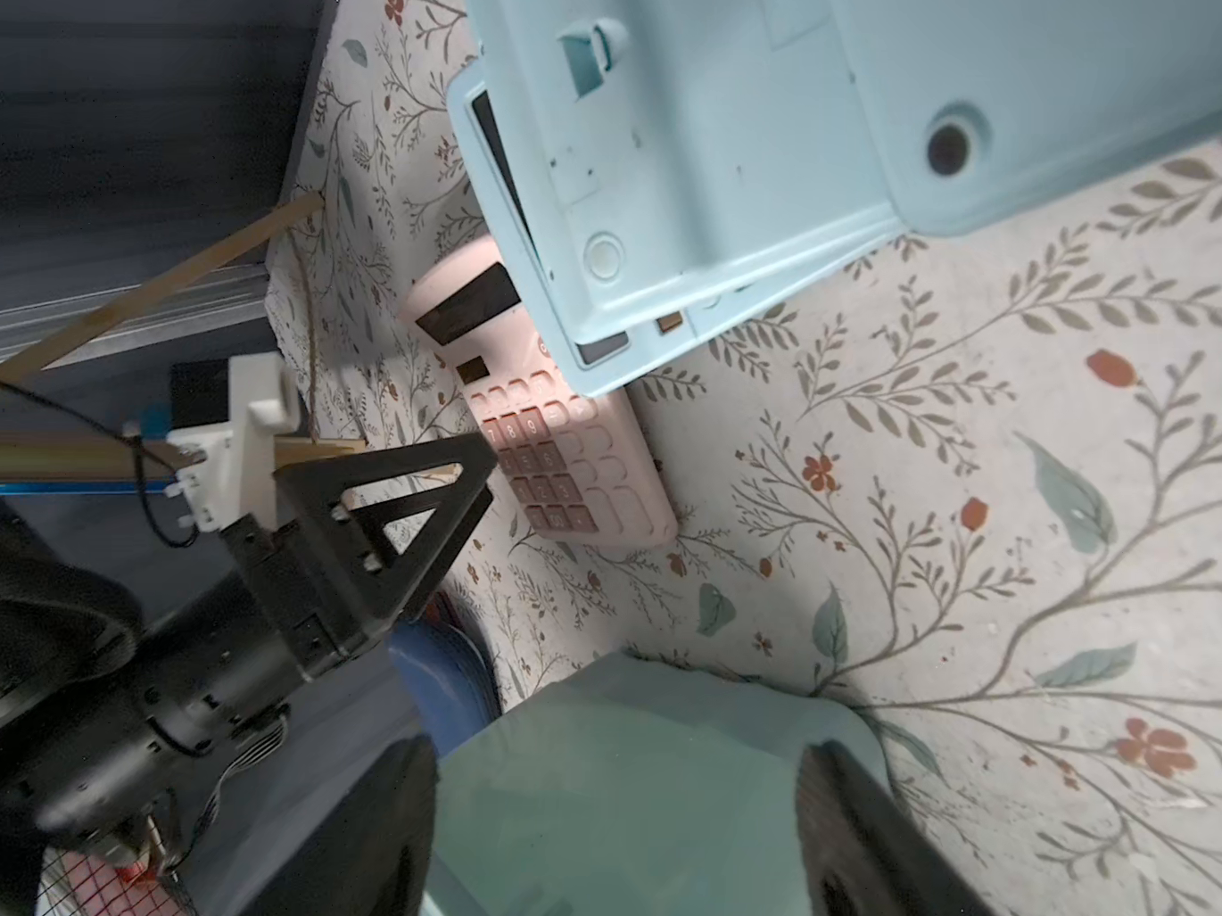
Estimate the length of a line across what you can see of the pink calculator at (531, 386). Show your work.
Actual span ≈ 14.4 cm
Edge pixels: (449, 256), (632, 546)
Span in the image = √((632 - 449)² + (546 - 256)²) = 343 px
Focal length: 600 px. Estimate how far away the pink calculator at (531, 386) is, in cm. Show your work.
Depth = focal length · actual span / span in the image = 600 · 14.4 / 343 = 25.2 cm
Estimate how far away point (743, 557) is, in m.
0.247
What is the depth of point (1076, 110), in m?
0.089
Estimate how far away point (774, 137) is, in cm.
13.3
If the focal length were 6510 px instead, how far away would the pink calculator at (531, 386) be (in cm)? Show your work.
Depth = focal length · actual span / span in the image = 6510 · 14.4 / 343 = 273.3 cm
